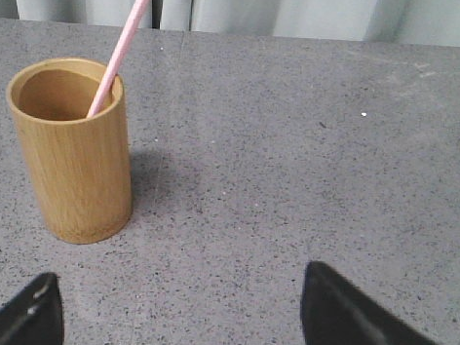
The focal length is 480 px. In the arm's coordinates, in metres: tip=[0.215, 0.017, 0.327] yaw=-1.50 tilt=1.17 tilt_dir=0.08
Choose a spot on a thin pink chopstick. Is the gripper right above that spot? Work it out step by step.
Thin pink chopstick: at (140, 0)
Spot straight below the gripper: below the image
Offset right in the image ≈ -0.029 m
Offset up in the image ≈ 0.246 m
Image right, in the arm's axes = (cos(yaw), sin(yaw)) = (cos(-1.50), sin(-1.50)) = (0.071, -0.997)
Image up, in the arm's axes = (-sin(yaw), cos(yaw)) = (0.997, 0.071)
Move = offset right · image right + offset up · image up = -0.029 · (0.071, -0.997) + 0.246 · (0.997, 0.071) = (0.243, 0.046) m
Goal = tip + move = (0.215, 0.017) + (0.243, 0.046) = (0.458, 0.063) m
Distance to move = √(0.243² + 0.046²) = 0.247 m
Lined up (within 0.02 m)? 0.247 ≥ 0.02, so no
